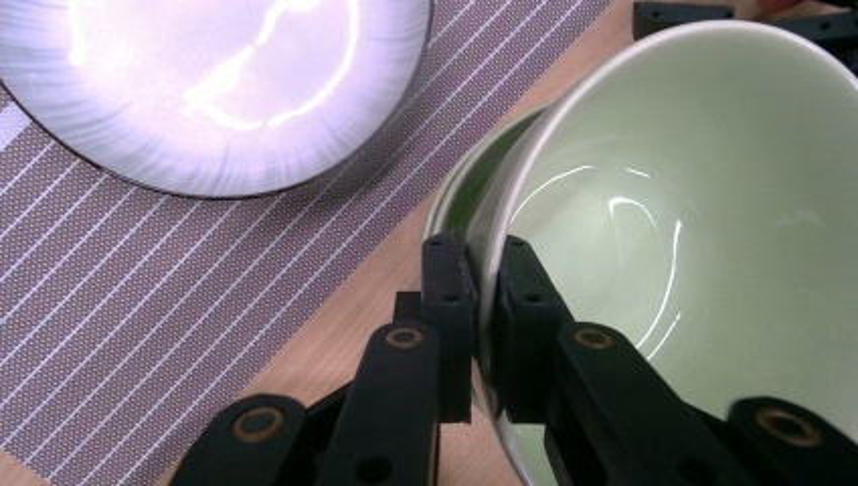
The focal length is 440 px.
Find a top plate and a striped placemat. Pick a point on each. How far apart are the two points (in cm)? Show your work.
Top plate: at (215, 96), depth ≈ 20.1 cm
Striped placemat: at (162, 288), depth ≈ 21.0 cm
Difference in the image plane ≈ 9.4 cm
Depth difference = 21.0 − 20.1 = 0.9 cm
Distance = √(difference in the image plane² + depth difference²) = √(9.4² + 0.9²) = 9.4 cm
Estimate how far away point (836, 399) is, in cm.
13.3
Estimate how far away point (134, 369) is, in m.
0.210
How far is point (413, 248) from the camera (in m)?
0.225
